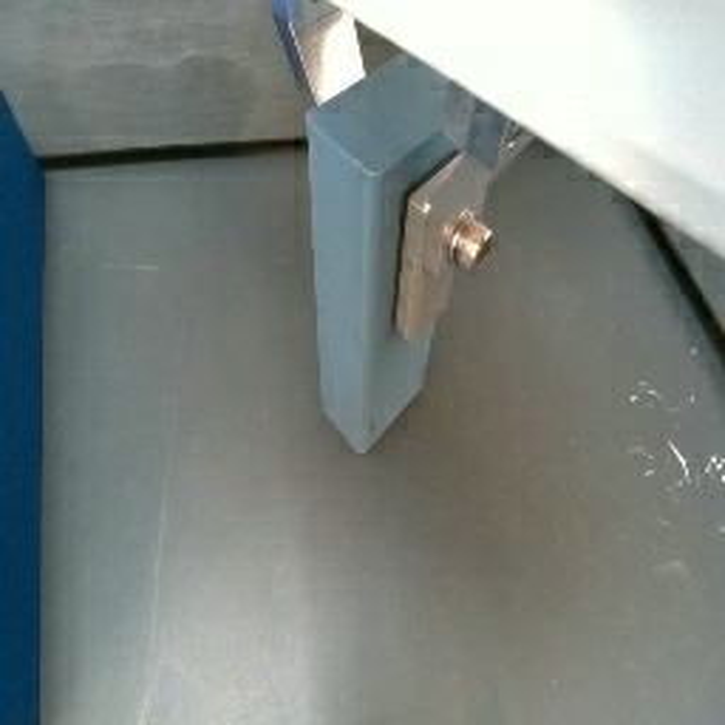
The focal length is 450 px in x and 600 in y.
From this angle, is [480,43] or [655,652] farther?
[655,652]

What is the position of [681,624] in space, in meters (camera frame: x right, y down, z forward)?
(0.113, 0.067, 0.152)

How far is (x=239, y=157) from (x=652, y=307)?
0.778 ft

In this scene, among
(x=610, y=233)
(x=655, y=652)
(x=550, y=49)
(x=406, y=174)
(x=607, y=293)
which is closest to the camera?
(x=550, y=49)

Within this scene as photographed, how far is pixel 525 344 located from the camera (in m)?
0.208

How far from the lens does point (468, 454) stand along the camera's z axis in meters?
0.181

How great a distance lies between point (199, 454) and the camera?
0.179m

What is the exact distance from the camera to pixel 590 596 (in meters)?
0.156

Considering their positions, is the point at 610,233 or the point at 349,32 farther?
the point at 610,233

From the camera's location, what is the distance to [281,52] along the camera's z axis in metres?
0.259

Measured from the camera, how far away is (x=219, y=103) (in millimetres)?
260

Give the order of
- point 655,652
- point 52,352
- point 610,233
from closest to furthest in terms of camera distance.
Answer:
1. point 655,652
2. point 52,352
3. point 610,233

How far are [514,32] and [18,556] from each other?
0.179m

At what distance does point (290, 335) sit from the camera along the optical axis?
20.7cm

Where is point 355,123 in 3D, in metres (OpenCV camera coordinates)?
(0.000, -0.049, 0.119)

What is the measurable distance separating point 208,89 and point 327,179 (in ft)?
0.580

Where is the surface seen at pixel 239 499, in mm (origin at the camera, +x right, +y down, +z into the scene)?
(-44, 39, 171)

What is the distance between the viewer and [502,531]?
0.546 feet

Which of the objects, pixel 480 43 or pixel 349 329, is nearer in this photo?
pixel 480 43

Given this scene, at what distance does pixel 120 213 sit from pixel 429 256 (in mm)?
198

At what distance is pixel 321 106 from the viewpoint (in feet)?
0.403

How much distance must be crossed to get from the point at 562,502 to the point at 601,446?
0.029 metres

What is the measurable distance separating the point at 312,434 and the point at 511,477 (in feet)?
0.266
